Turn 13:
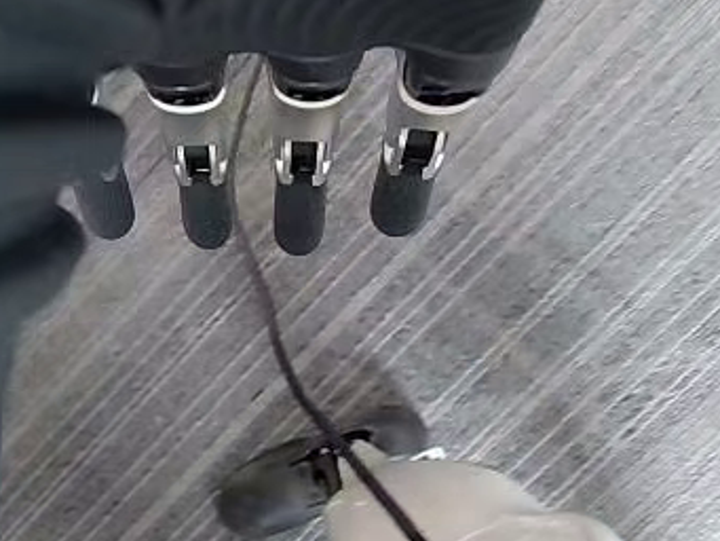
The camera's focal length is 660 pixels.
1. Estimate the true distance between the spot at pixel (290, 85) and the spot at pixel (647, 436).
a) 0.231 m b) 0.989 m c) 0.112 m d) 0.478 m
d) 0.478 m
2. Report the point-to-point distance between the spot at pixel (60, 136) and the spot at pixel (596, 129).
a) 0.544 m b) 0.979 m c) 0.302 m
a) 0.544 m
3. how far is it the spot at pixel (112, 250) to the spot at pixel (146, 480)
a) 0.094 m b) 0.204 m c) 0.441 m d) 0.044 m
b) 0.204 m
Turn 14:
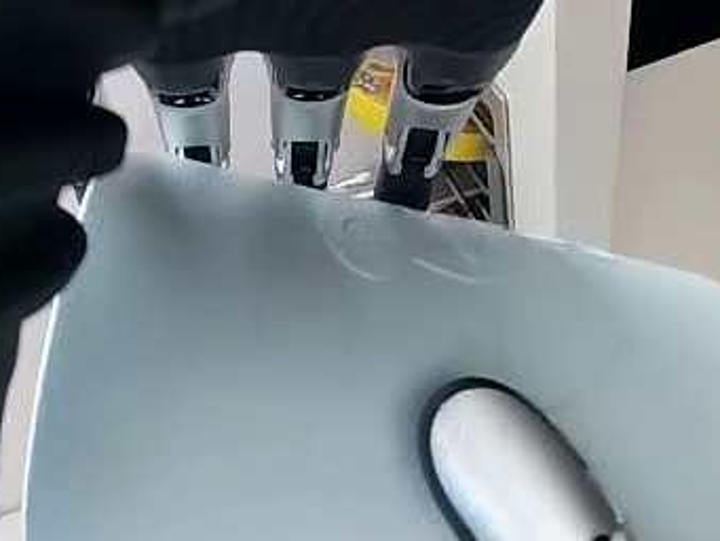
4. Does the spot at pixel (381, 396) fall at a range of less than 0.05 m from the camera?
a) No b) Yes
a) No
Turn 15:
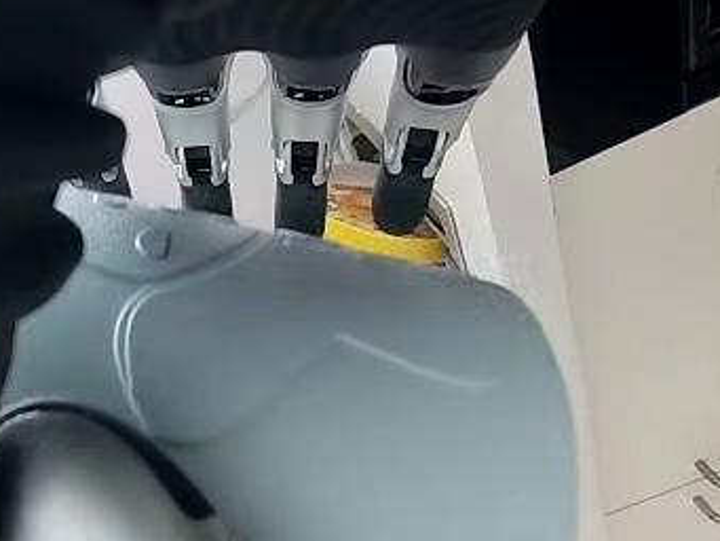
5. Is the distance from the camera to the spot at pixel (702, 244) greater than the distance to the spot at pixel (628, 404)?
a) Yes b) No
b) No
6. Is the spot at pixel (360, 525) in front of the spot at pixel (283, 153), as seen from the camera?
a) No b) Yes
b) Yes
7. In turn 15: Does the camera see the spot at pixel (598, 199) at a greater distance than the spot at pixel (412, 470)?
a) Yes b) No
a) Yes
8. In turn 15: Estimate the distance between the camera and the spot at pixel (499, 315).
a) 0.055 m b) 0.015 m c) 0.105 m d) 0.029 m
c) 0.105 m
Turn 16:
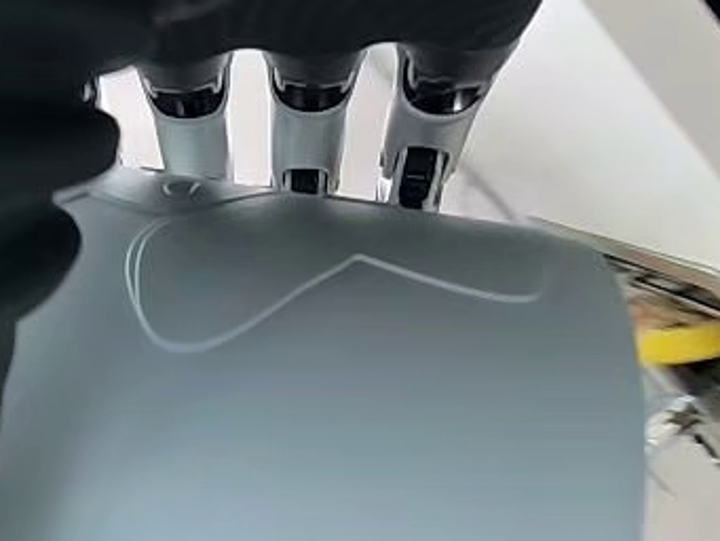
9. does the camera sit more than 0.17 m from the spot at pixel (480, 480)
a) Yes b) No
b) No
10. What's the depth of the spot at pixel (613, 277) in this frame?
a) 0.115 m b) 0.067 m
a) 0.115 m
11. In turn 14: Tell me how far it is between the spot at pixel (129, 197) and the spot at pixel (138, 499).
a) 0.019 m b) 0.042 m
b) 0.042 m
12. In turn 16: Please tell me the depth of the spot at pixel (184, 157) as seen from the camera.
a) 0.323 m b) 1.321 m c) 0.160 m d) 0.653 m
c) 0.160 m
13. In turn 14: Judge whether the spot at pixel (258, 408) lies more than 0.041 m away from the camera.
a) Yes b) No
a) Yes
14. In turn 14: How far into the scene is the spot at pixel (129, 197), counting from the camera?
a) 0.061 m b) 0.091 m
b) 0.091 m
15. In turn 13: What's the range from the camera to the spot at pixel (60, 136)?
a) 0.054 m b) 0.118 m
a) 0.054 m
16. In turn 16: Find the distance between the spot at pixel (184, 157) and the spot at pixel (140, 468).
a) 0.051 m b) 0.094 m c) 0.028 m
b) 0.094 m
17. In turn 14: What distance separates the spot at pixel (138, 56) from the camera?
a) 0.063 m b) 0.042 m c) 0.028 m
a) 0.063 m
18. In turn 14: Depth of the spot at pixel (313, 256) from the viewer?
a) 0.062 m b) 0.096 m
b) 0.096 m
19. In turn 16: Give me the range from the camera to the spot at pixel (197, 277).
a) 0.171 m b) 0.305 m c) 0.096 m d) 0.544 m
c) 0.096 m
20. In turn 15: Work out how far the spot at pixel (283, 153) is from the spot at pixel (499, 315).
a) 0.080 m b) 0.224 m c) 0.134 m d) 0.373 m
a) 0.080 m
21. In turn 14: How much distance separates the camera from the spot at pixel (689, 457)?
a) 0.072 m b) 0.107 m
b) 0.107 m
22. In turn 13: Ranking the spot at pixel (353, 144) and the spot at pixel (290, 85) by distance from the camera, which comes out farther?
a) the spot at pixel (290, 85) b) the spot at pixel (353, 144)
b) the spot at pixel (353, 144)
